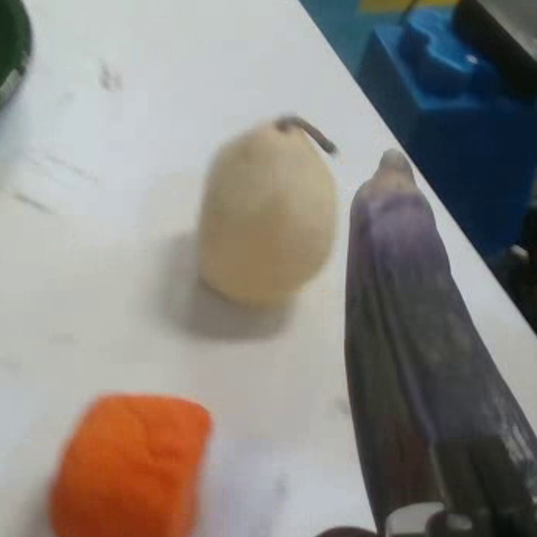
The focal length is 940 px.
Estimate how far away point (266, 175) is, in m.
0.395
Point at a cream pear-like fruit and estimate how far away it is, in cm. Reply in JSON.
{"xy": [266, 215], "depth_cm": 39.7}
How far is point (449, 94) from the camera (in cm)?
104.1
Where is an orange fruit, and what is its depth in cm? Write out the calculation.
Location: (129, 480)
Edges: (59, 463), (198, 494)
Size in the image = √((198 - 59)² + (494 - 463)²) = 142 px
True size ≈ 5.0 cm
Depth = focal length · true size / size in the image = 940 · 5.0 / 142 = 33.1 cm
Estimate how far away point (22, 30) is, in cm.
49.0
